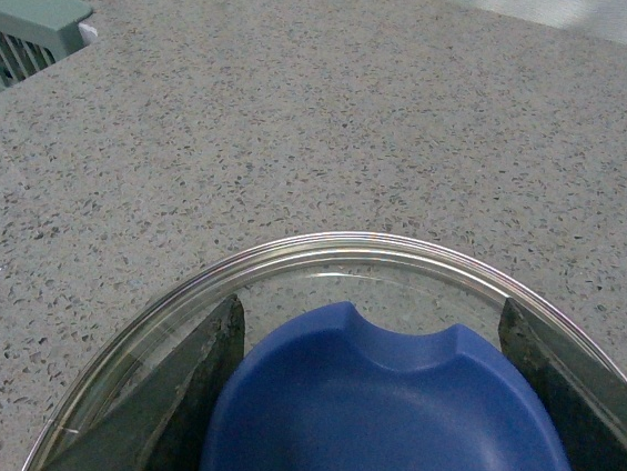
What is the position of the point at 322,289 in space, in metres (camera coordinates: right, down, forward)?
(0.003, 0.019, 0.159)

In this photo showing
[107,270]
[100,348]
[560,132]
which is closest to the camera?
[100,348]

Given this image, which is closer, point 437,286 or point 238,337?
point 238,337

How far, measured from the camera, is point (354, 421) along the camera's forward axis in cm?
8.0

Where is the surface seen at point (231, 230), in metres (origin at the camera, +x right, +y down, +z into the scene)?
(-0.031, -0.002, 0.171)

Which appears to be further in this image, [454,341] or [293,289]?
[293,289]

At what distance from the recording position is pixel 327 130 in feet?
0.710

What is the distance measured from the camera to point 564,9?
1.019 feet

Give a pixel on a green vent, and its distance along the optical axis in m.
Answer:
[22,27], 0.276 m

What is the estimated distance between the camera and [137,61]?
252 mm

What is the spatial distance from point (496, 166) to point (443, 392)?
15.3cm

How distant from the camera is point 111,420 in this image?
64mm

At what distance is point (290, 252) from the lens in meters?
0.159

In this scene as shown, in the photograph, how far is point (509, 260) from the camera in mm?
167

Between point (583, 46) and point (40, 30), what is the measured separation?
0.354 metres

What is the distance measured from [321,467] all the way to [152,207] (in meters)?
0.131

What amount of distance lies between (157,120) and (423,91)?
0.467 feet

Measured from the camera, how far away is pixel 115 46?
26.2cm
